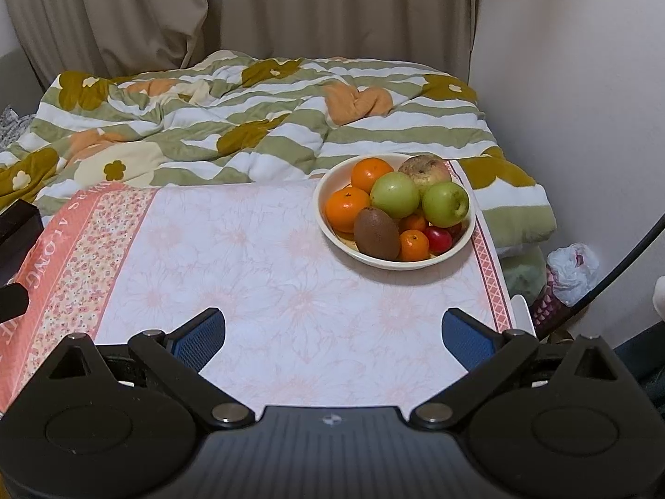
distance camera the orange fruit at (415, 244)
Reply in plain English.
The depth of the orange fruit at (415, 244) is 14.5in.
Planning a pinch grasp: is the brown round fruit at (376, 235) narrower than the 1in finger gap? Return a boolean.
false
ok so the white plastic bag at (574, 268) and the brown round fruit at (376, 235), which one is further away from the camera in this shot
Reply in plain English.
In this photo, of the white plastic bag at (574, 268) and the brown round fruit at (376, 235), the more distant one is the white plastic bag.
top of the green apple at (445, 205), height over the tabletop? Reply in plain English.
Measured up from the tabletop, the highest point of the green apple at (445, 205) is at 3.1in.
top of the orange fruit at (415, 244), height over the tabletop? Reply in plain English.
Measured up from the tabletop, the highest point of the orange fruit at (415, 244) is at 1.4in.
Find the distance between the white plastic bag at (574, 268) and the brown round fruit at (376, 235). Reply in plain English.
The brown round fruit at (376, 235) lies at a distance from the white plastic bag at (574, 268) of about 24.7in.
